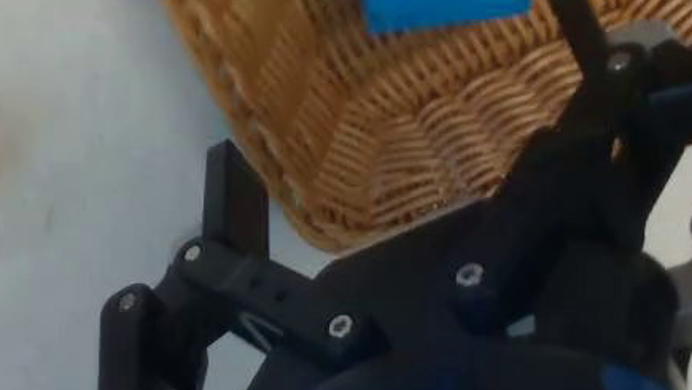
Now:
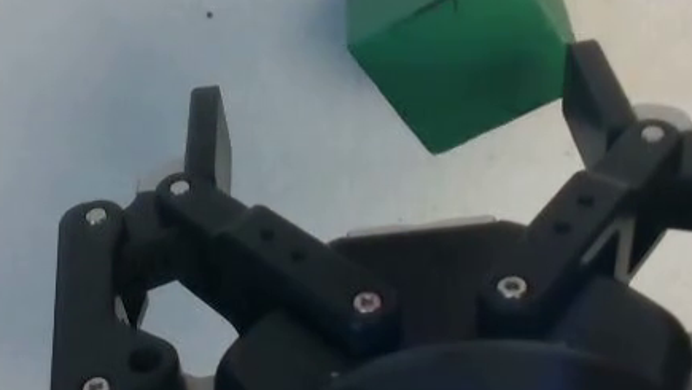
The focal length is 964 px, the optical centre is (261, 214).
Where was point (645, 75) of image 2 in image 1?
[59, 155]
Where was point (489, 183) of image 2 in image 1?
[9, 272]
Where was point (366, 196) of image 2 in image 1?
out of view
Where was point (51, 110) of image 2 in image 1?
out of view
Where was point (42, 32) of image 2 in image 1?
out of view
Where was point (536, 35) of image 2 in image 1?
out of view
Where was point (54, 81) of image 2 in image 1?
out of view
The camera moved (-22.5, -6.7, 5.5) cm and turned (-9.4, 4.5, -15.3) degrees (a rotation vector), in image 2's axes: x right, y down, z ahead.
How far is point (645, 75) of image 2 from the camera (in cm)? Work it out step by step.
In image 1: (59, 155)
Lens distortion: small
Corrected for the turn = (59, 155) rotated by (9.4, -4.5, 15.3) degrees = (18, -73)
Parallax in x = 18 - 645 = -627 px
Pixels from centre = 18 - 261 = -243 px
Depth = (focal length × move right - pixels from centre × move ahead) / parallax = (964 × (-22.5) - (-243) × 5.5) / (-627) = (-21690 - (-1336.5)) / (-627) = -20353.5 / (-627) = 32.5 cm
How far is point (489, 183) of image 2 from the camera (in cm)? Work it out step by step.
In image 1: (9, 272)
Lens distortion: small
Corrected for the turn = (9, 272) rotated by (9.4, -4.5, 15.3) degrees = (-61, 33)
Parallax in x = -61 - 489 = -550 px
Pixels from centre = -61 - 261 = -322 px
Depth = (focal length × move right - pixels from centre × move ahead) / parallax = (964 × (-22.5) - (-322) × 5.5) / (-550) = (-21690 - (-1771)) / (-550) = -19919 / (-550) = 36.2 cm
